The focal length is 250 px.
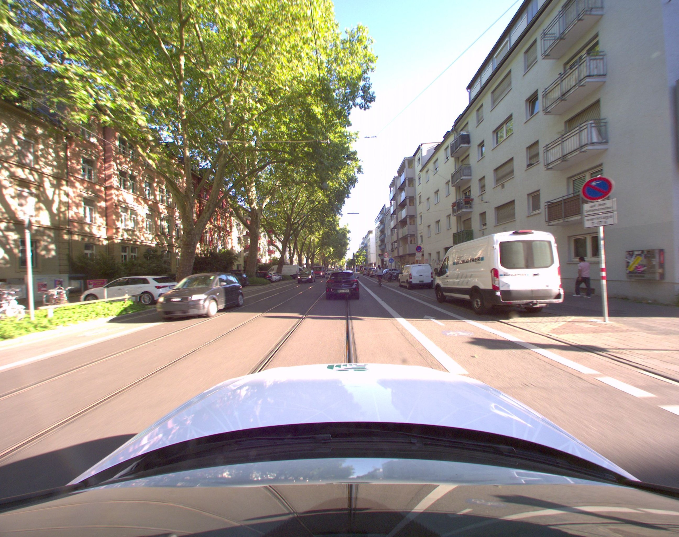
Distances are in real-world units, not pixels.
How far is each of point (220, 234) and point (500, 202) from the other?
4074 cm

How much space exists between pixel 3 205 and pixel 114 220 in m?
6.99

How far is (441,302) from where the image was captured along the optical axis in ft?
37.4

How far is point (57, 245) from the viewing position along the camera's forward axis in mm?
18876

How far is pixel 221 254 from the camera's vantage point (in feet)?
121

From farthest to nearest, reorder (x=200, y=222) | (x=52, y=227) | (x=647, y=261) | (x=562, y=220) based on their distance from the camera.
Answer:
(x=52, y=227) > (x=200, y=222) > (x=562, y=220) > (x=647, y=261)

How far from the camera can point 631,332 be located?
549cm

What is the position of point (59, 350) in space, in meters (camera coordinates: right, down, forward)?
(-6.11, 1.77, 5.46)

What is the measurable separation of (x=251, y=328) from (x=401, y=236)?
122 feet

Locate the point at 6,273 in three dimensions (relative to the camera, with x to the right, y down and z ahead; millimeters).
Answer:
(-21268, 383, 16019)

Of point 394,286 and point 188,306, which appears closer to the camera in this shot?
point 188,306

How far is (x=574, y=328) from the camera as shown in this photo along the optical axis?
6017 millimetres

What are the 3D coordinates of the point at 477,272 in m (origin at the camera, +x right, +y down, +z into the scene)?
(4.32, 0.19, 8.24)

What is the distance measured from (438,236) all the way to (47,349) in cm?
2920

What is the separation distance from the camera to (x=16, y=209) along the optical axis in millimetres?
16568

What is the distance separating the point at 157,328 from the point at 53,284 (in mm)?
14329

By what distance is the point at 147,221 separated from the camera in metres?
27.4

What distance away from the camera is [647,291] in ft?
29.6

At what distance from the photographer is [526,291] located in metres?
7.24

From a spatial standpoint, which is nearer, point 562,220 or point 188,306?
point 188,306

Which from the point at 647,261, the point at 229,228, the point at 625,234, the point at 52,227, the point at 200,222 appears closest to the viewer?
the point at 647,261

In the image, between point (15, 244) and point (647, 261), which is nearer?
point (647, 261)

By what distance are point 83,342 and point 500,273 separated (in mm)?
10981
